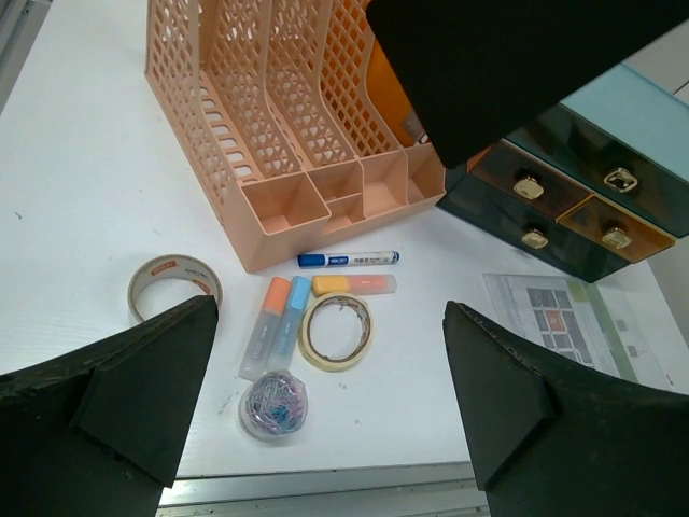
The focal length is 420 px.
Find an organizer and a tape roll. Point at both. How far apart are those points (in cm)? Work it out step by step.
Organizer: at (303, 169), depth ≈ 47.6 cm
Tape roll: at (321, 361), depth ≈ 45.7 cm
Gap in the image plane ≈ 21.2 cm
Depth gap = 47.6 − 45.7 = 1.9 cm
Distance = √(gap in the image plane² + depth gap²) = √(21.2² + 1.9²) = 21.3 cm
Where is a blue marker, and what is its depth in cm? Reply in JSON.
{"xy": [377, 257], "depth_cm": 56.2}
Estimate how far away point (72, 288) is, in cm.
40.5
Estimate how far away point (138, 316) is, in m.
0.375
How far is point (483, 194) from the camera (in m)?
0.630
